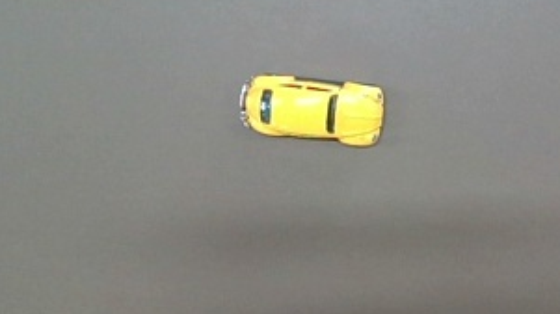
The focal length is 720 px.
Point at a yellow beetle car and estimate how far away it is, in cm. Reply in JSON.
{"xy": [278, 104], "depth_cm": 53.5}
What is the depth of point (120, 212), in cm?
59.0
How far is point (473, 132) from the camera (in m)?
0.57
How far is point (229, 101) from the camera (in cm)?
57.0
